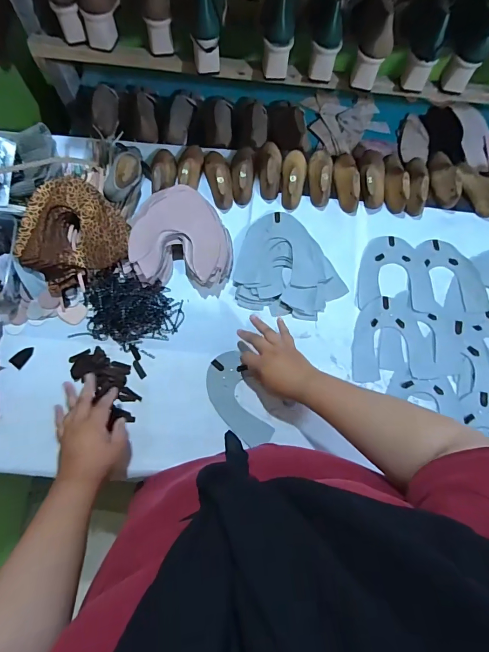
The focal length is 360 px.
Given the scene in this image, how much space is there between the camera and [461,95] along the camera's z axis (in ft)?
2.45

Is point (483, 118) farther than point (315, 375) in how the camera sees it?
Yes

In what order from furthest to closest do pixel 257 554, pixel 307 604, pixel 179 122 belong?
pixel 179 122, pixel 257 554, pixel 307 604

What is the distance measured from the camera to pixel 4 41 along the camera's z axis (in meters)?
0.95

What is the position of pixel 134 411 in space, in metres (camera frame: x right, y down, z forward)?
(-0.193, 0.150, 0.636)

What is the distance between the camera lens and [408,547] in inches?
8.26

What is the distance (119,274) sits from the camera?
69.5 centimetres

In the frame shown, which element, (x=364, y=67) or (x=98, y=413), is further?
(x=364, y=67)

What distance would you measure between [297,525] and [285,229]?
596 mm

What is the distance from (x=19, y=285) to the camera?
0.68 m

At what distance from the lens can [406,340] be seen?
0.70 m

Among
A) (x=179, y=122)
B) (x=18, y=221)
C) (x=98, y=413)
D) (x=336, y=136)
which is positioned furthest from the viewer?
(x=336, y=136)

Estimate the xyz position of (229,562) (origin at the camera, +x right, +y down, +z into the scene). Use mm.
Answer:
(-10, 155, 237)

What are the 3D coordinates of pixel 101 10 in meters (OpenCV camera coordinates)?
(-0.260, -0.574, 0.662)

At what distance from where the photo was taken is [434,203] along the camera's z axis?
30.92 inches

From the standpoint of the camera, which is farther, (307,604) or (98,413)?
(98,413)

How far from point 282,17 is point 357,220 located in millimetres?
389

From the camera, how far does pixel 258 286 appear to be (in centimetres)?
70.3

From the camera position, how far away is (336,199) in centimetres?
78.3

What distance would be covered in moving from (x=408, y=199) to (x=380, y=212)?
5.8 cm

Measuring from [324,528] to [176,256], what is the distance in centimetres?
58.6

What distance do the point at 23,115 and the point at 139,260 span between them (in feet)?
2.54

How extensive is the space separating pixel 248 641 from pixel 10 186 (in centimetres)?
82.2
